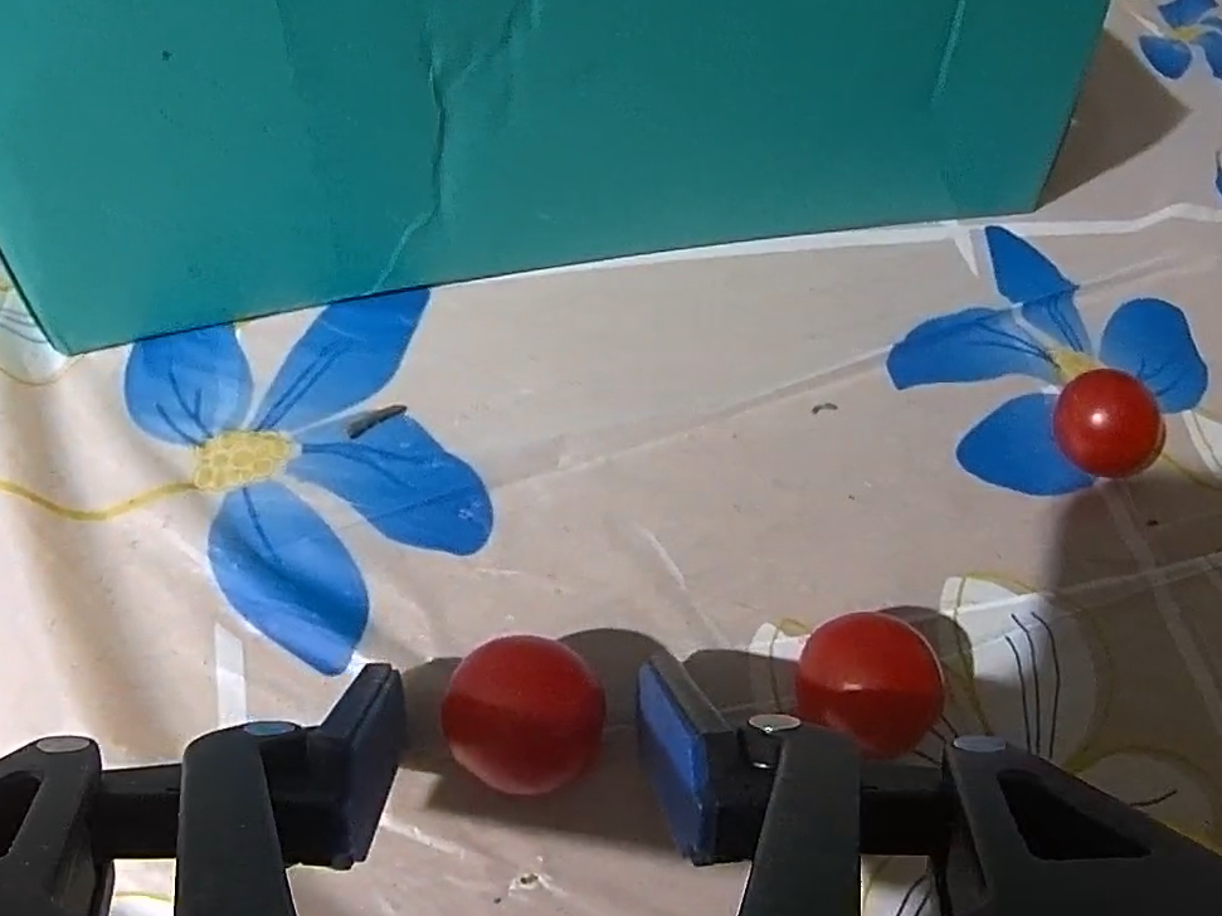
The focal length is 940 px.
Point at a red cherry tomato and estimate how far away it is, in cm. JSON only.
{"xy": [522, 714], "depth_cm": 13.5}
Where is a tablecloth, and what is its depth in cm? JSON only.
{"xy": [287, 459], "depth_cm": 20.2}
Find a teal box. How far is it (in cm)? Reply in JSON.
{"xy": [514, 94], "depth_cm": 18.8}
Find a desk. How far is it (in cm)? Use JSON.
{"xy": [702, 447], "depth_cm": 20.1}
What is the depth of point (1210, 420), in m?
0.201
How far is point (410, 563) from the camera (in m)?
0.186
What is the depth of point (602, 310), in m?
0.225
